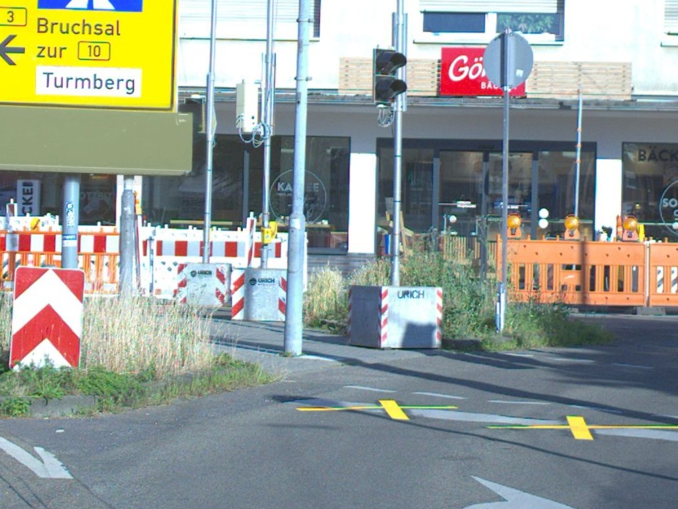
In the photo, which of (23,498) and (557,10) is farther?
(557,10)

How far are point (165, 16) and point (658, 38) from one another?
2073cm

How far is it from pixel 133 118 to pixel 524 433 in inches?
201

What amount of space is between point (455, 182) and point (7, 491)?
27263 millimetres

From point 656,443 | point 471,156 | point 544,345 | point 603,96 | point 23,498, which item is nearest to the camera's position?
point 23,498

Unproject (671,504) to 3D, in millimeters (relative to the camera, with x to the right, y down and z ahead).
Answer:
(1790, 1333, 12126)

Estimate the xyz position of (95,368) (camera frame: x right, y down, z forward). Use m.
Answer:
(-1.78, 0.83, 16.36)

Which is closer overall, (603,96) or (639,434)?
(639,434)

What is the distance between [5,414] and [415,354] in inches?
291

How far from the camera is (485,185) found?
43.2 m

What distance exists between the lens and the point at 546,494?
12.3m

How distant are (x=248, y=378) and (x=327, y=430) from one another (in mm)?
3114

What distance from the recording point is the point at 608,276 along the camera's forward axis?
32.2 meters

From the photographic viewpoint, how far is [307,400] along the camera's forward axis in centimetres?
1749

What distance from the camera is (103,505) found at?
11493 millimetres

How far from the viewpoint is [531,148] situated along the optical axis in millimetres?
38590

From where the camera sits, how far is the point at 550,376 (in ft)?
67.2

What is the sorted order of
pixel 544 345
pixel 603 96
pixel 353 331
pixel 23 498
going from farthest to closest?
pixel 603 96
pixel 353 331
pixel 544 345
pixel 23 498

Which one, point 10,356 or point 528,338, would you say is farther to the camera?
point 528,338

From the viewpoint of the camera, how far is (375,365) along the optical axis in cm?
2098

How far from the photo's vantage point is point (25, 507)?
11.3 m

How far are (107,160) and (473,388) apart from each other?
362 centimetres

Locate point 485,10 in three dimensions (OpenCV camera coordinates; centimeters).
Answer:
(253, -418, 3872)
